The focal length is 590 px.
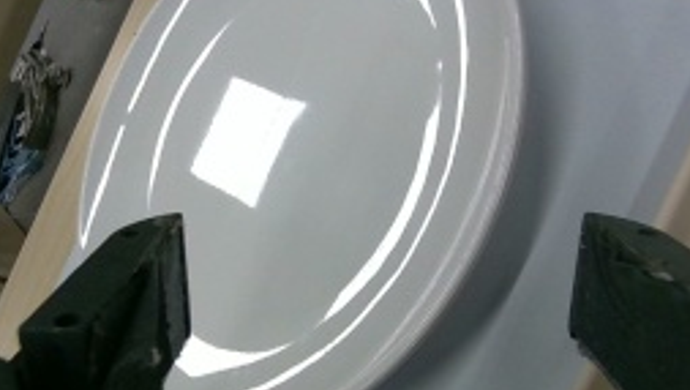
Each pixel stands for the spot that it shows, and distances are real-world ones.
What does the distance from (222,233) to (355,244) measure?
2.51 inches

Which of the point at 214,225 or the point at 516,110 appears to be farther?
the point at 214,225

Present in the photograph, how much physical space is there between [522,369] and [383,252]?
5.3cm

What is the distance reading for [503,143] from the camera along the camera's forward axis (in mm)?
156

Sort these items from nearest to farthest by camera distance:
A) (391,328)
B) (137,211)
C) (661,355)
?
1. (661,355)
2. (391,328)
3. (137,211)

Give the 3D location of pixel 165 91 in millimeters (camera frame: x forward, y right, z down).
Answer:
(270, -82, -47)

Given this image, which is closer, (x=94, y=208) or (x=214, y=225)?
(x=214, y=225)

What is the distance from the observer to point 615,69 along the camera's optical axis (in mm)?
151

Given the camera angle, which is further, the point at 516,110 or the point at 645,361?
the point at 516,110

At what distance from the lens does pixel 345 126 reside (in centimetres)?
20.1

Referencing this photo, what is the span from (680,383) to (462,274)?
0.259 ft

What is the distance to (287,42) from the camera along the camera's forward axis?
0.231 metres

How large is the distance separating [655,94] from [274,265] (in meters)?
0.126

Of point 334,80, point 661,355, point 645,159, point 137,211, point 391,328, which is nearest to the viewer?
point 661,355

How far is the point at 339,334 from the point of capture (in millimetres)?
178

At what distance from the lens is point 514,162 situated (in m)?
0.153

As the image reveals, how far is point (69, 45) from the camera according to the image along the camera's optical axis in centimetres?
179.1

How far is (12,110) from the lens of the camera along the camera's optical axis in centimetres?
181.5

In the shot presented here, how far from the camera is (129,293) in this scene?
79 millimetres

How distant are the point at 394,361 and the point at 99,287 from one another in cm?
9.2

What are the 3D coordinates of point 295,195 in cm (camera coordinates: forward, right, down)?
(20.6, -1.7, 0.0)

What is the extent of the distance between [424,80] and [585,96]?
5.0cm

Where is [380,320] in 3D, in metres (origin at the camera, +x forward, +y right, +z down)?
(0.169, 0.010, 0.036)
